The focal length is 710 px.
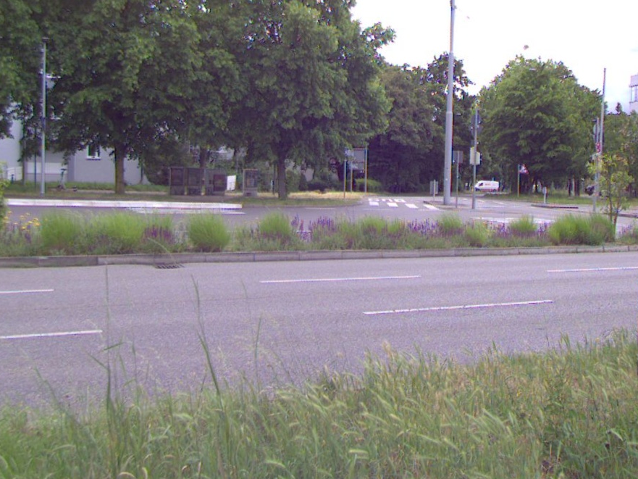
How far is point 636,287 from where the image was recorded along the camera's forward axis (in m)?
4.45

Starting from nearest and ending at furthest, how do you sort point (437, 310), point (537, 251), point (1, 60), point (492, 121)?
point (437, 310) < point (537, 251) < point (1, 60) < point (492, 121)

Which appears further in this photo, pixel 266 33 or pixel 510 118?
pixel 510 118

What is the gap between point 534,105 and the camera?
58982 mm

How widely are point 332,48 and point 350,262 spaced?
71.5 ft

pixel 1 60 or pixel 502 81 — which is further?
pixel 502 81

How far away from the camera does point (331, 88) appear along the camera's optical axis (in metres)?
32.2

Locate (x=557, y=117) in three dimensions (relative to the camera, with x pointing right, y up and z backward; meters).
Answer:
(19.71, 9.69, -57.59)

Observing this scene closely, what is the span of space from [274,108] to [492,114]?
34700 mm

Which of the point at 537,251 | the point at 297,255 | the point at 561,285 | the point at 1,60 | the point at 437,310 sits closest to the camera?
the point at 437,310

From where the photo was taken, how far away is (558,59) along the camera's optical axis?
230 ft

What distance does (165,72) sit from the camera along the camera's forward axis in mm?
30423

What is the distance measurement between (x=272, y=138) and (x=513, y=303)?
25981 mm

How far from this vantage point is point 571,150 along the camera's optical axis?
56.4 metres

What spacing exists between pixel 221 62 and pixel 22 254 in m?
20.7

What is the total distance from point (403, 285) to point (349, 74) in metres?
26.1

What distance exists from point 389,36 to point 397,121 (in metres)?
32.2

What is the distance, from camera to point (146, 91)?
30.0 m

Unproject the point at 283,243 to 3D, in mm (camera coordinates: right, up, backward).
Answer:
(-726, -78, -15085)

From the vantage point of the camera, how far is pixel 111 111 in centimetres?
3245

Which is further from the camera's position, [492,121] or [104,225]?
[492,121]

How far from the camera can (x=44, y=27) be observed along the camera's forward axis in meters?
28.9

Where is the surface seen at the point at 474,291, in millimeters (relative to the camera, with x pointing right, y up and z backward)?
(2207, -699, -10087)
